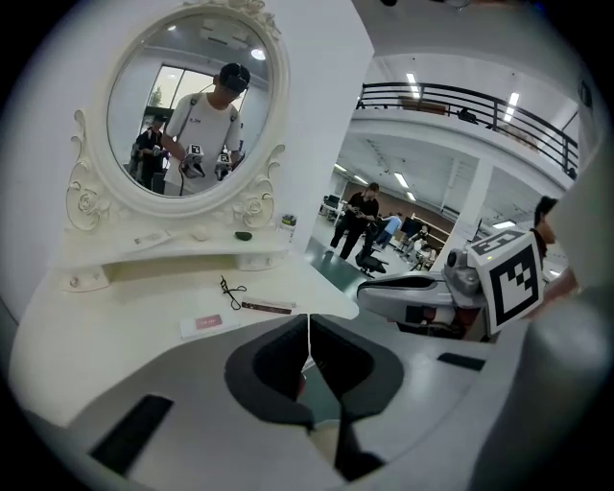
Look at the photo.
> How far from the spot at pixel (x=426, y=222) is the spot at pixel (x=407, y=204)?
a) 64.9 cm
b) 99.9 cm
b) 99.9 cm
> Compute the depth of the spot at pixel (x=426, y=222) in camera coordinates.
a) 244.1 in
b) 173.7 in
b) 173.7 in
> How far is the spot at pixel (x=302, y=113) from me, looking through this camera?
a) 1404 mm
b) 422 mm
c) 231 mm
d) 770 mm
b) 422 mm
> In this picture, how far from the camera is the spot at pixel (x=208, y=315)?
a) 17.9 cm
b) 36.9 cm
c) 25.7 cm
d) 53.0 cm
c) 25.7 cm
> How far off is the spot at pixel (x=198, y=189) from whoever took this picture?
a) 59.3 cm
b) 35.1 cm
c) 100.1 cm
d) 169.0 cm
b) 35.1 cm
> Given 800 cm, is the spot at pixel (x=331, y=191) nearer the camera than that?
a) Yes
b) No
a) Yes
